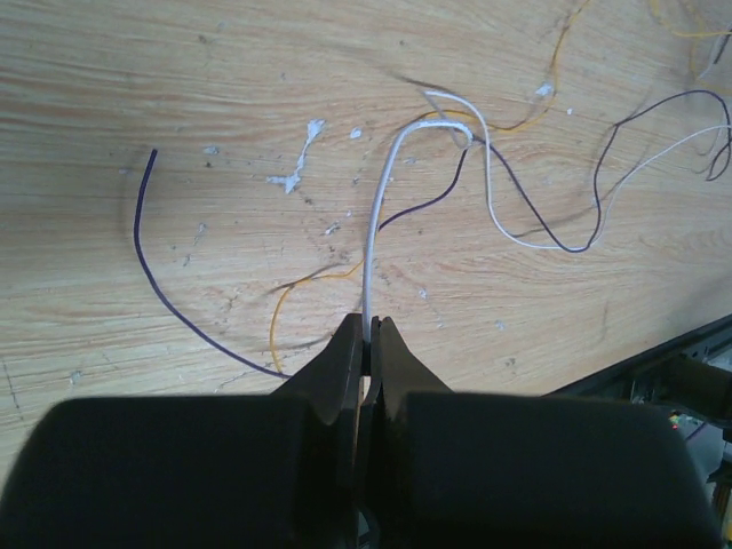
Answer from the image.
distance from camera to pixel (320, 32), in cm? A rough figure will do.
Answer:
The camera is 21cm from pixel (320, 32).
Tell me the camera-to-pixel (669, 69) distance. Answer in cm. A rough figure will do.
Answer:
Close to 40cm.
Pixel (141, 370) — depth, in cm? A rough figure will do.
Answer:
Around 20cm.
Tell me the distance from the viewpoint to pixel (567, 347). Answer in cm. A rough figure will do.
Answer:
Maybe 40cm.
